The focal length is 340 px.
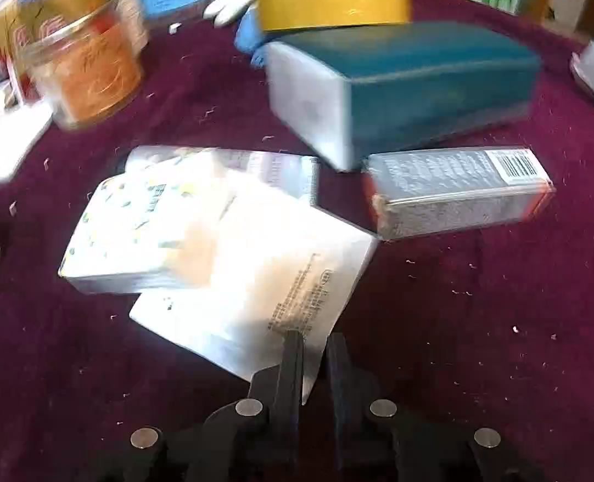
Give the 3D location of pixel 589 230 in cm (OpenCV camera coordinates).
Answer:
(17.7, -1.1, 14.9)

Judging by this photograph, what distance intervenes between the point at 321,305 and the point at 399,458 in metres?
0.079

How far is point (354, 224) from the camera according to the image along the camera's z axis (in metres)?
0.154

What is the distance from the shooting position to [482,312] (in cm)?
12.9

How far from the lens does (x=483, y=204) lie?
0.134m

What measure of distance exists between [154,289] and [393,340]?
9.9cm

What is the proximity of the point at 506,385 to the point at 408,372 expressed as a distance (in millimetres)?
45

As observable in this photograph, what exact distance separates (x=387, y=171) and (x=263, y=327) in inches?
3.19

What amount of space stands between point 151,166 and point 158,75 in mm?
138

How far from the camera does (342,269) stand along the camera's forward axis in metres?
0.141

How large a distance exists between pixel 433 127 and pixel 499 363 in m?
0.117

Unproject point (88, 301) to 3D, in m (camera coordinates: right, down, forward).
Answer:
(-0.100, 0.027, 0.138)

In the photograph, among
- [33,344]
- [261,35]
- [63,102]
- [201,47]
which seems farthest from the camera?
[201,47]

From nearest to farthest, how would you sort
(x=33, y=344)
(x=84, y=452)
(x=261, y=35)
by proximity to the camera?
(x=84, y=452) < (x=33, y=344) < (x=261, y=35)

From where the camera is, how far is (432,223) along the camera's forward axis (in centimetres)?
13.9

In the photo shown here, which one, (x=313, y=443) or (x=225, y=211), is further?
(x=225, y=211)

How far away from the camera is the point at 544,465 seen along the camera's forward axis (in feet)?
0.293

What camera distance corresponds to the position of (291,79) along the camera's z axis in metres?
0.153

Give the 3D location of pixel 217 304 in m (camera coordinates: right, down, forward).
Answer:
(-0.032, 0.025, 0.133)

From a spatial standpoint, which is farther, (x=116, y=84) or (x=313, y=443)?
(x=116, y=84)

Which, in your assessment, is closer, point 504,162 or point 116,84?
point 504,162

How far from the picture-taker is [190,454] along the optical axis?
62mm

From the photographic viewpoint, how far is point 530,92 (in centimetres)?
16.3
